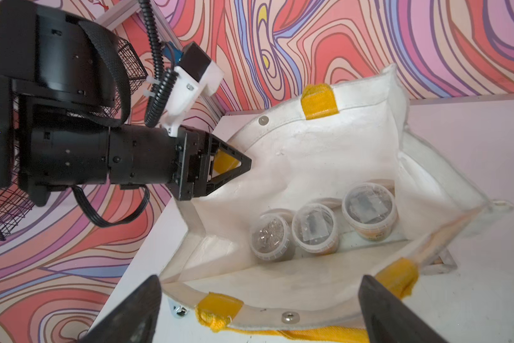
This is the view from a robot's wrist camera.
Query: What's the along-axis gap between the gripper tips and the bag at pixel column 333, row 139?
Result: About 195 mm, forward only.
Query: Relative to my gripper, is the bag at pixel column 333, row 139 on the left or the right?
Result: Right!
